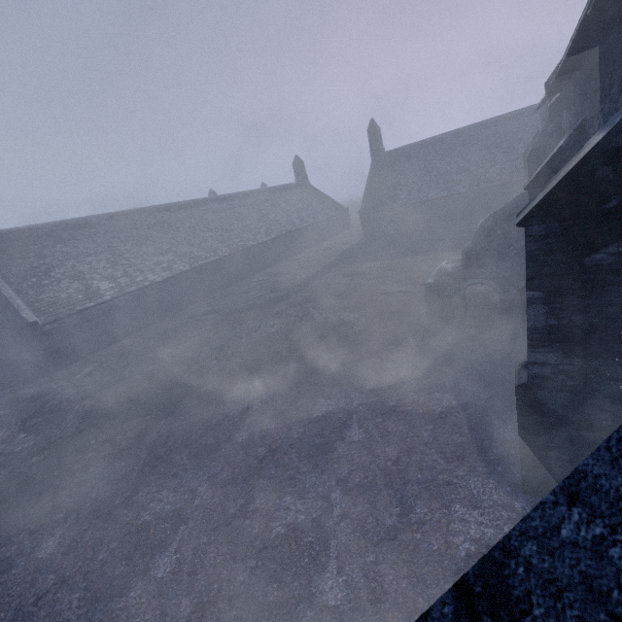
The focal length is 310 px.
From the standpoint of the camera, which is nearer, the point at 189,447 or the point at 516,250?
the point at 189,447

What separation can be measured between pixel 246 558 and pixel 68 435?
955cm

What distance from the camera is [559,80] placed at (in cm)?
714

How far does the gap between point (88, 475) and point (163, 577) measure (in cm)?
492

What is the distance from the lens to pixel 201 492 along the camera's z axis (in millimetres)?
7391

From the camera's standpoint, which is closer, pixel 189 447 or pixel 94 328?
pixel 189 447

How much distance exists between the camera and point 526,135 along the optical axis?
2994 cm

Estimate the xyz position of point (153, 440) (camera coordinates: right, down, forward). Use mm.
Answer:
(-4975, 4087, 9797)

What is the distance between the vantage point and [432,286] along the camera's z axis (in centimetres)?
1209

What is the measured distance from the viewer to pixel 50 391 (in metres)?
16.0

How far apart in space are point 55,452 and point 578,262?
1472 centimetres

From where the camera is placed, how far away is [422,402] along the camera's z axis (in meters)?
8.38

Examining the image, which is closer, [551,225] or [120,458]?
[551,225]

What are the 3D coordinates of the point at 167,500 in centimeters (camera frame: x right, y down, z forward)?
(-342, 451, 743)

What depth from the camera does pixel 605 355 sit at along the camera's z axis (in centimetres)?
407

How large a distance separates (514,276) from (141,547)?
1318cm

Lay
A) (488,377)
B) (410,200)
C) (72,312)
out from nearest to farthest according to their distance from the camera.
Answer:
(488,377), (72,312), (410,200)

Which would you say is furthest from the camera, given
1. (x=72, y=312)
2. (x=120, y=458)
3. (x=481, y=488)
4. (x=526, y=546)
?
(x=72, y=312)

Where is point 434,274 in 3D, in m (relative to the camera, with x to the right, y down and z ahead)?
(5.00, -1.47, 12.54)

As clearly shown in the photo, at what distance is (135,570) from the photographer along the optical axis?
6.01 m

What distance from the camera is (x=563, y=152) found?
21.6 ft

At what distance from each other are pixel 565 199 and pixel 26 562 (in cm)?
1180

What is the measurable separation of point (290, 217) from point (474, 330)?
34.1 metres
